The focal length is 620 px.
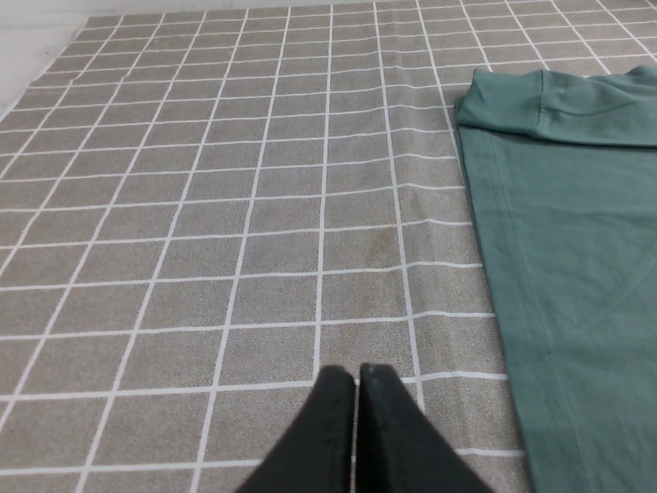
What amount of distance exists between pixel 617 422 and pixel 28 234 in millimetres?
359

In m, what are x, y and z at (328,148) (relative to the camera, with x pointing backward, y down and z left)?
(-0.464, -0.074, 0.000)

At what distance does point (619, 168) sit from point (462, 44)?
0.25 metres

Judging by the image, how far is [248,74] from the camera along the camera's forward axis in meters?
0.58

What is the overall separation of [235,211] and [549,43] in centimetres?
36.5

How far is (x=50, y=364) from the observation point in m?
0.32

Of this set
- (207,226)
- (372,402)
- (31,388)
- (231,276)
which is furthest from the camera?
(207,226)

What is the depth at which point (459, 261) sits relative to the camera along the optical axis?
1.152 feet

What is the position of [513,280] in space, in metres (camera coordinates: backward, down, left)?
(-0.335, 0.019, -0.101)

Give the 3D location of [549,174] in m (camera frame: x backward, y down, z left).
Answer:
(-0.410, -0.048, -0.148)

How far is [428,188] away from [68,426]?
25.4 centimetres

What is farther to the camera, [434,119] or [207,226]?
[434,119]

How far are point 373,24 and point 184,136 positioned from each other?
27.7cm

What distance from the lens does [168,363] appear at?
310 mm

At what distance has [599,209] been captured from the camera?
37.6cm

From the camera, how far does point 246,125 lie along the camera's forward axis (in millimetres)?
504

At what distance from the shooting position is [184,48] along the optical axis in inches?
25.39

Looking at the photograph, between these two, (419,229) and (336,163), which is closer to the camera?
(419,229)

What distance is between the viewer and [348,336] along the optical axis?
314 millimetres

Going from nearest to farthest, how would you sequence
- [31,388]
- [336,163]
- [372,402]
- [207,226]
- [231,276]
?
1. [372,402]
2. [31,388]
3. [231,276]
4. [207,226]
5. [336,163]

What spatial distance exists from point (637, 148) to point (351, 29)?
0.34 metres

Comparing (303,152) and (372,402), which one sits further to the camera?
(303,152)

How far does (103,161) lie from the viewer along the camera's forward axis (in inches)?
18.72
